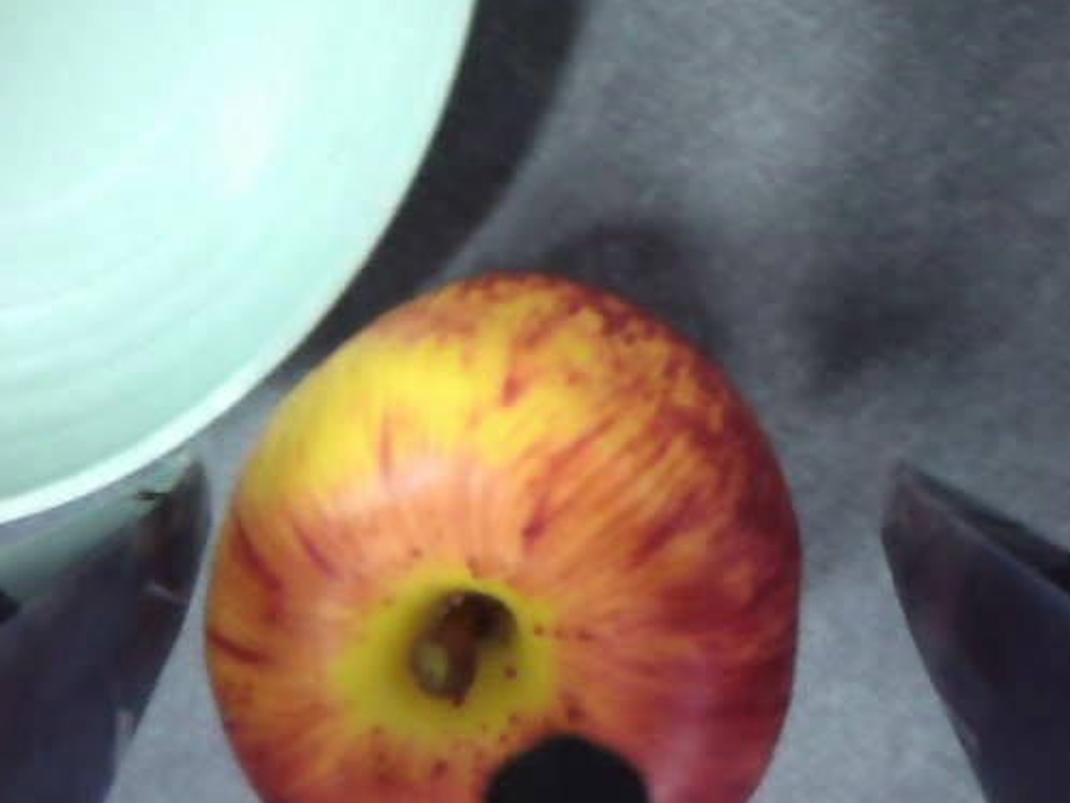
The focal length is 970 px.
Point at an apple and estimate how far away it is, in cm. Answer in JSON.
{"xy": [502, 539], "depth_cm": 9.5}
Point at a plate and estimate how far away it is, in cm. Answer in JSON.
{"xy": [102, 113], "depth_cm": 16.3}
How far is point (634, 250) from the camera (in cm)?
15.6
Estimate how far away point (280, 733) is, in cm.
10.3
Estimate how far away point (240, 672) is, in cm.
10.4
